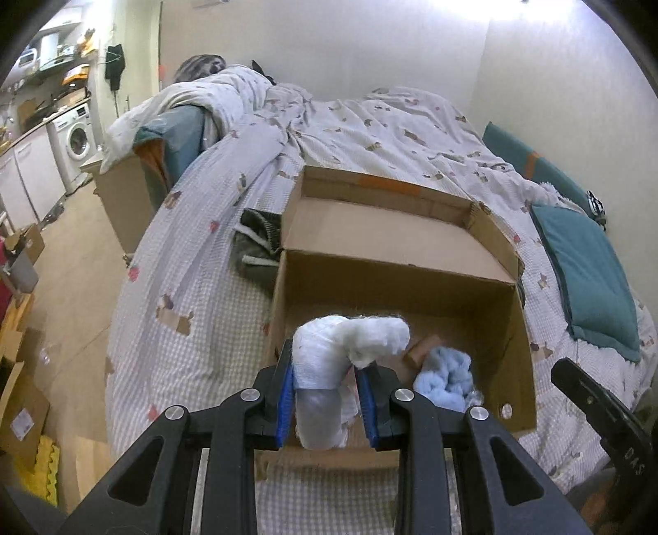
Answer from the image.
Estimate depth: the open cardboard box at (522, 370). Give it in inches. Tell me briefly. -> Roughly 8 inches from the viewpoint.
For this photo, is the dark green garment at (255, 247) or the light blue fluffy toy at (446, 370) closer to the camera? Tell me briefly. -> The light blue fluffy toy, by the look of it.
Can you tell how far the point at (199, 186) is from the camera? Give it in inches. Tell me briefly. -> Somewhere near 15 inches.
Between the white rolled sock at (349, 341) and the bed at (193, 288), what's closest to the camera? Tell me briefly. -> The white rolled sock is nearer.
Estimate depth: the point at (268, 464). Give it in inches. Tell me briefly. -> The depth is 8 inches.
Say how much deeper the point at (346, 123) sits than the point at (456, 400). Give it in inches. Tell me briefly. -> It's 26 inches deeper.
Let me know the depth of the point at (332, 282). Give it in inches. Tell me briefly. -> 11 inches from the camera.
From the camera, how far is the point at (228, 293)? Give it in inches. Tell me briefly. -> It's roughly 13 inches from the lens.
